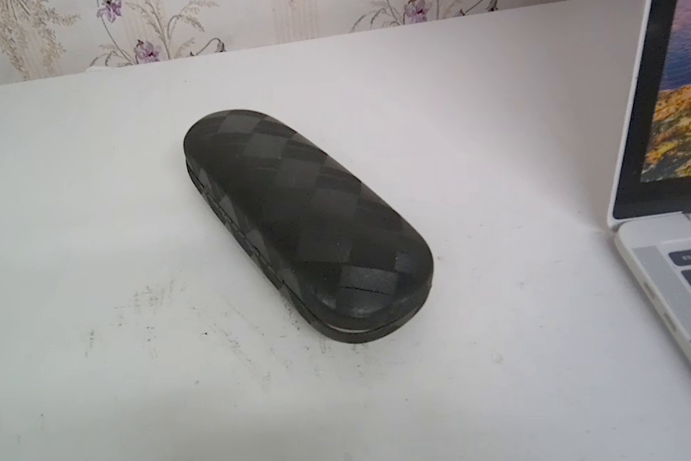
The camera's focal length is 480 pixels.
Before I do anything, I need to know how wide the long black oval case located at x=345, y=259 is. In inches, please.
The real-world width of the long black oval case located at x=345, y=259 is close to 2.3 inches.
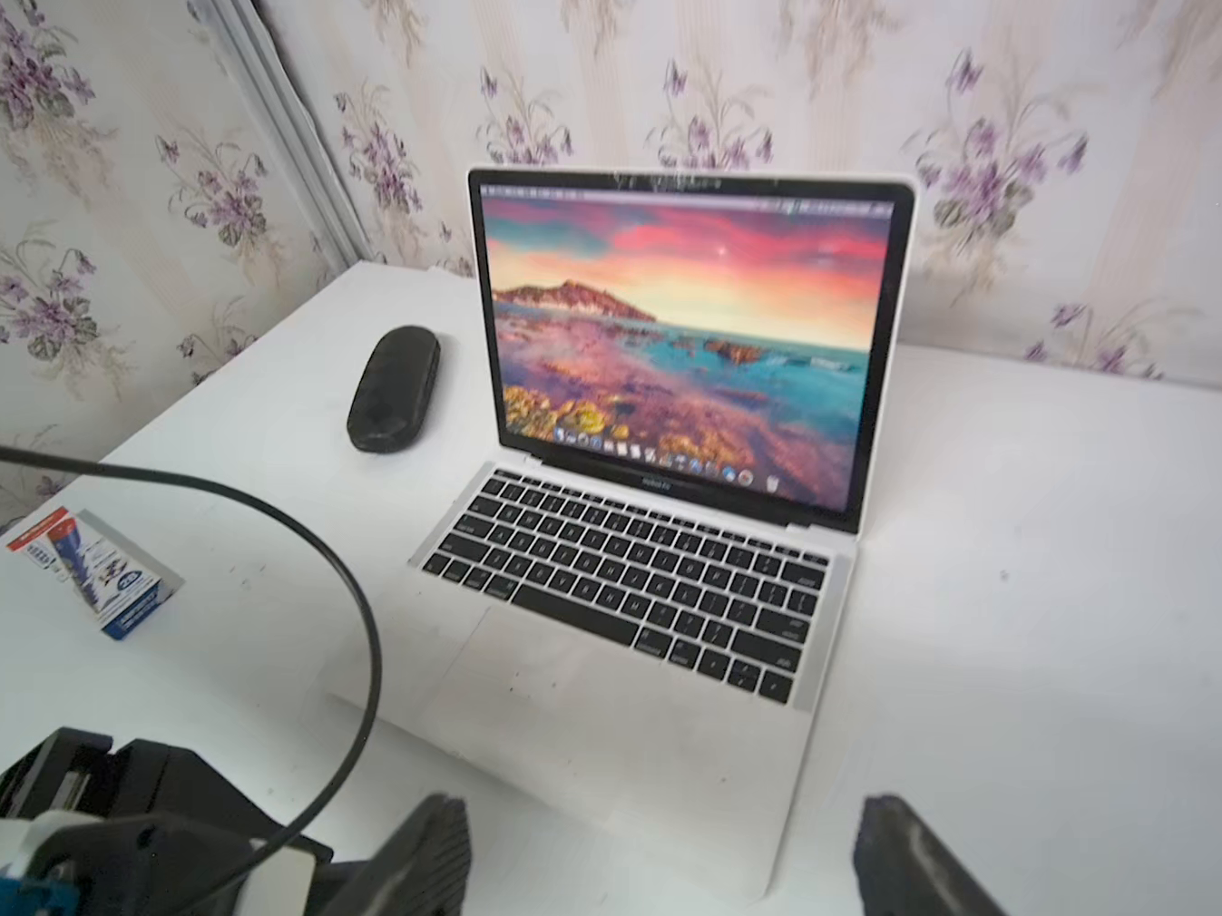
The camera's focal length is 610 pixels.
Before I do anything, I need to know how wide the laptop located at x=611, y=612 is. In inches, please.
The real-world width of the laptop located at x=611, y=612 is close to 12.0 inches.
